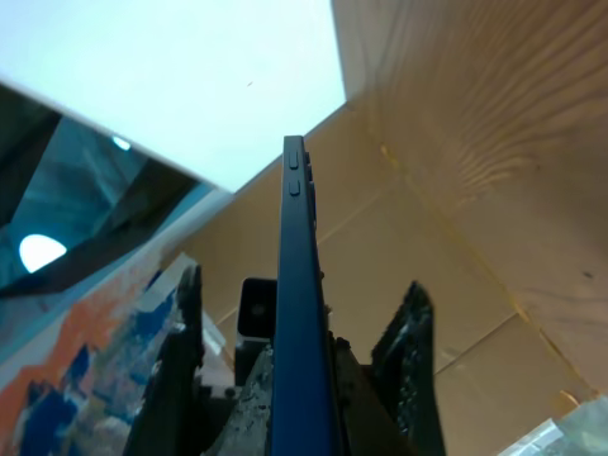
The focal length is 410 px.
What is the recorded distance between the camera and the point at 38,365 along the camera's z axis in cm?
104.5

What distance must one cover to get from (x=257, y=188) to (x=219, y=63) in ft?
1.45

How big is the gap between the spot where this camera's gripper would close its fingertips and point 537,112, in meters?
0.35

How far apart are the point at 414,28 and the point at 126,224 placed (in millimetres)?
839

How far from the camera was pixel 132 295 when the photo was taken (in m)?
1.01

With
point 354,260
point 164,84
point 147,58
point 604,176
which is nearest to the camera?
point 604,176

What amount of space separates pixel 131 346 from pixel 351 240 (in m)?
0.60

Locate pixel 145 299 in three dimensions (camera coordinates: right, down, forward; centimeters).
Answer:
(-39.5, 17.8, 100.8)

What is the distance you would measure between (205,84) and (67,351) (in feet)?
2.73

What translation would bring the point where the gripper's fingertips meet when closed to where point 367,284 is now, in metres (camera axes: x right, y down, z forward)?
(0.149, 0.095, 0.858)

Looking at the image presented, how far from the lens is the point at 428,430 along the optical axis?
0.16 metres

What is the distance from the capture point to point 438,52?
42.5cm

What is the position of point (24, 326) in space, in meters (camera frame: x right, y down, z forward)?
(-0.738, 0.260, 1.057)

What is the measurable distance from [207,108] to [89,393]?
809 millimetres

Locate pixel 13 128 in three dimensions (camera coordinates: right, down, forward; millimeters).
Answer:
(-741, -254, 1017)

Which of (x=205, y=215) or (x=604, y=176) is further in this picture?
(x=205, y=215)

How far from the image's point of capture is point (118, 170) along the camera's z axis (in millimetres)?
1000

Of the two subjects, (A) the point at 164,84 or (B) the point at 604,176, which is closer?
(B) the point at 604,176

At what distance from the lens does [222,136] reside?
766 mm

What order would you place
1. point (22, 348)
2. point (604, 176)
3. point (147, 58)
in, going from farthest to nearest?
point (22, 348), point (147, 58), point (604, 176)

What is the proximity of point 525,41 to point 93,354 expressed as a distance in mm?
1100

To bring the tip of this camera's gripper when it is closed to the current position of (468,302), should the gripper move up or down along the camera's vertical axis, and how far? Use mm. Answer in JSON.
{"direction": "down", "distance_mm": 129}

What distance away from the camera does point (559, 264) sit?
0.54m

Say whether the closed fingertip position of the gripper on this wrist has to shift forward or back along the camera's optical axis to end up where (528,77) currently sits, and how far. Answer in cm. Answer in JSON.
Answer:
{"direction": "forward", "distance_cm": 23.4}

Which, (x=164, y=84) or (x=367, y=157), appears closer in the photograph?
(x=164, y=84)

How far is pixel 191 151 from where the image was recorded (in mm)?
757

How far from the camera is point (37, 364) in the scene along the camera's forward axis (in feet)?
3.43
